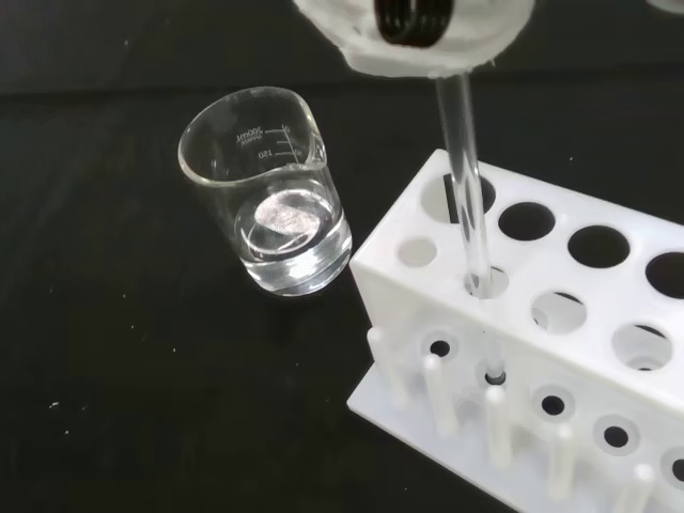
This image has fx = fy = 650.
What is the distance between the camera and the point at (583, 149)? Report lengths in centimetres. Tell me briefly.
39.4 centimeters.
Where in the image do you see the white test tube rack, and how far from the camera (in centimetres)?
(556, 321), 25.2 centimeters
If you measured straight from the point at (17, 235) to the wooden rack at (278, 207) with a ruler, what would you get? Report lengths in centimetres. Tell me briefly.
I can't spot any wooden rack.
